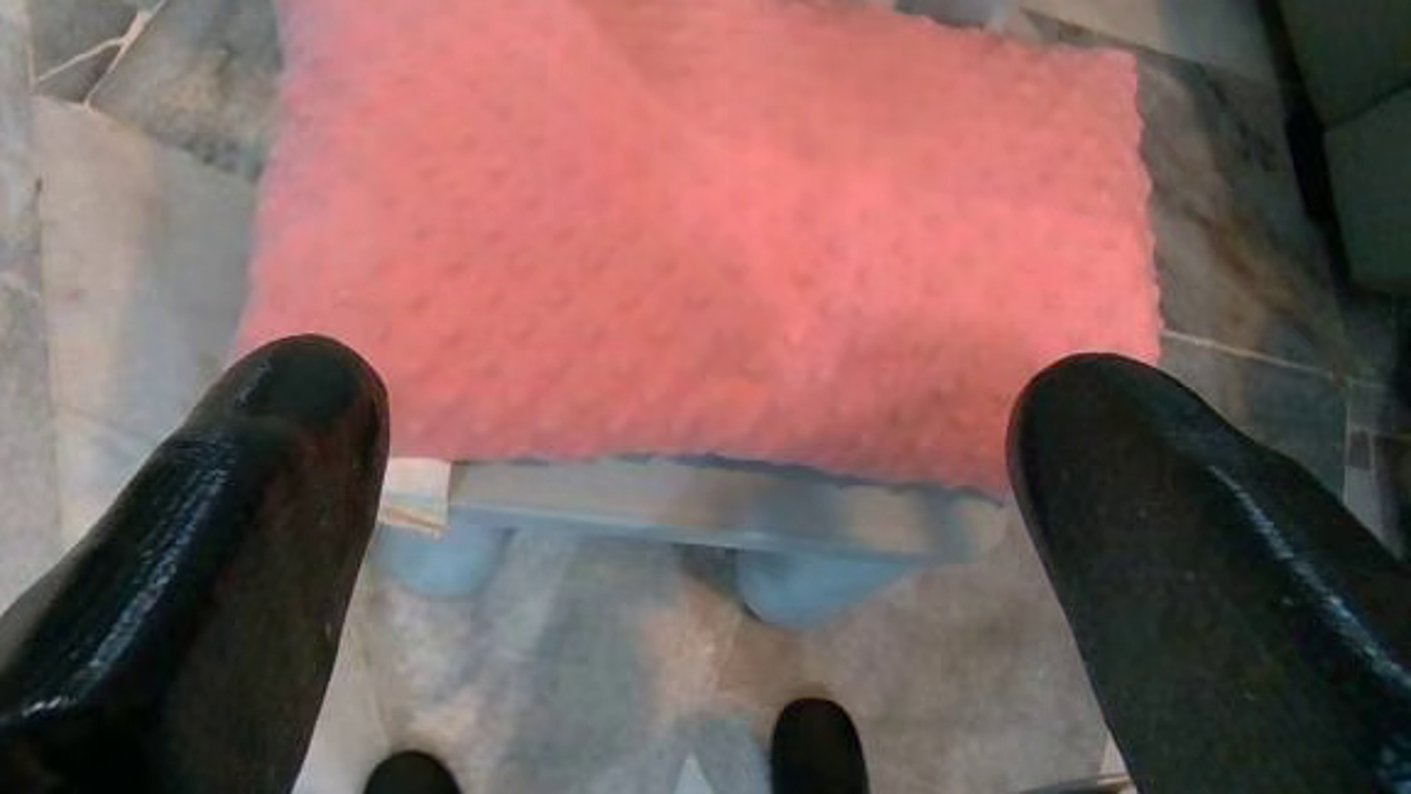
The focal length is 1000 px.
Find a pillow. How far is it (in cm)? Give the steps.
Location: (618, 207)
Edges: (261, 193), (1149, 242)
Apparent span = sqrt((1149 - 261)**2 + (242 - 193)**2) = 889 px
Physical span ~ 37.3 cm
Distance = focal length * physical span / apparent span = 1000 * 37.3 / 889 = 42.0 cm
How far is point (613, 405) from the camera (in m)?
0.387
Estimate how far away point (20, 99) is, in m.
0.705
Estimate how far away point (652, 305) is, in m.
0.383
